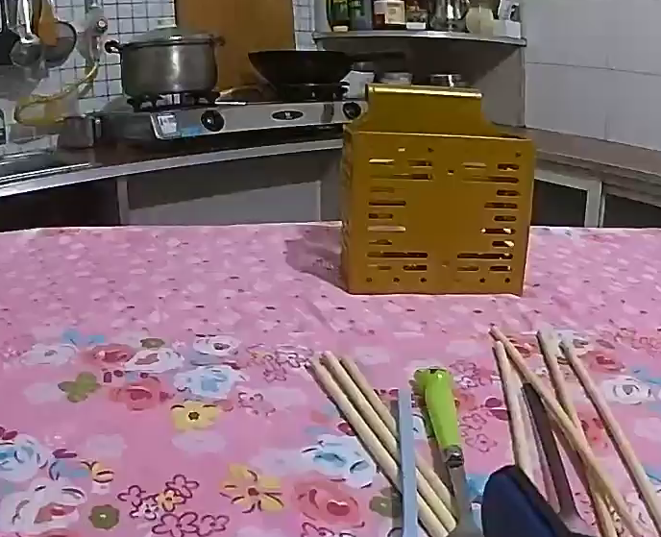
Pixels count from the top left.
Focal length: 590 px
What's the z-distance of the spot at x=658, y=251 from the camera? 24.8 inches
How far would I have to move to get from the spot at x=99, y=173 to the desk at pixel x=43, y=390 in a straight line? 34.2 inches
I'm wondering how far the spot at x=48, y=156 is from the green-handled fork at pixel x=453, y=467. 53.9 inches
